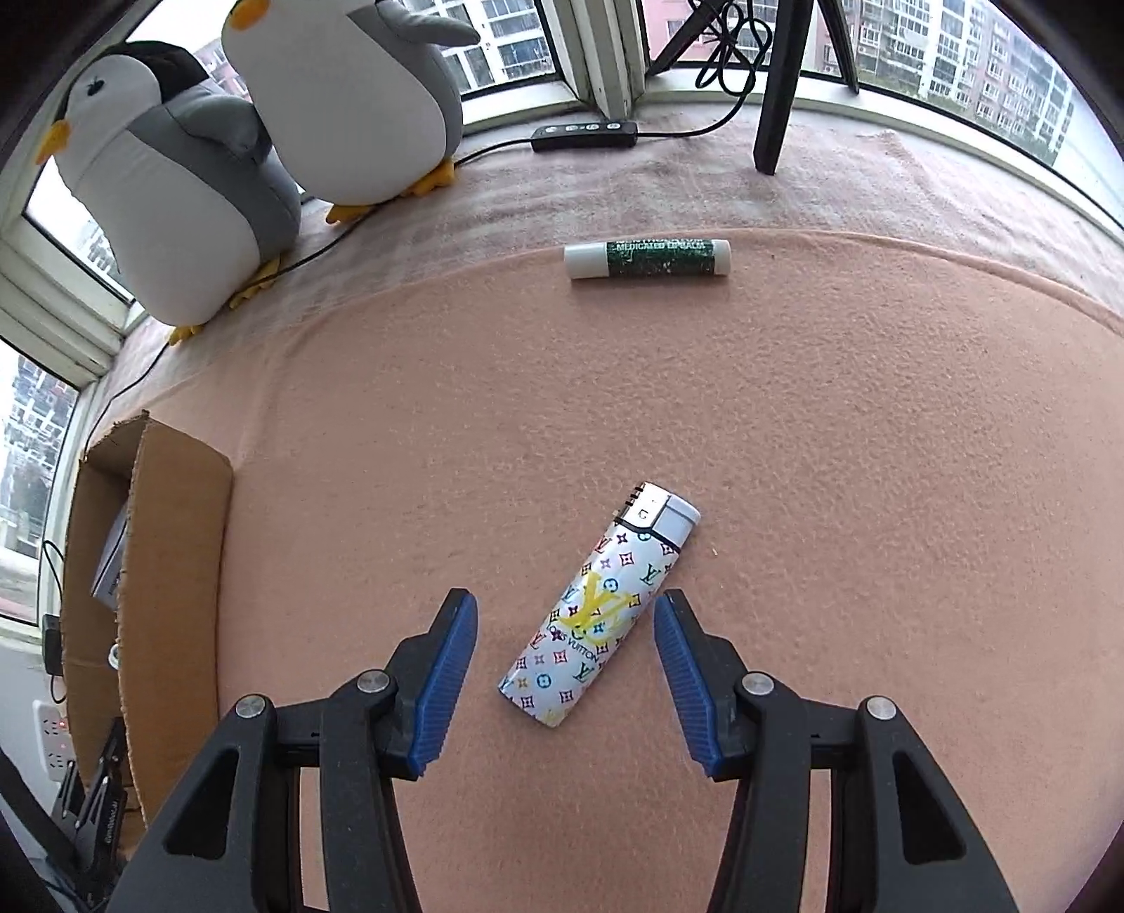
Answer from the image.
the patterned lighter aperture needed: 2.3 cm
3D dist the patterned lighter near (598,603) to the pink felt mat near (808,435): 9.5 cm
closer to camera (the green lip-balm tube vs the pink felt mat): the pink felt mat
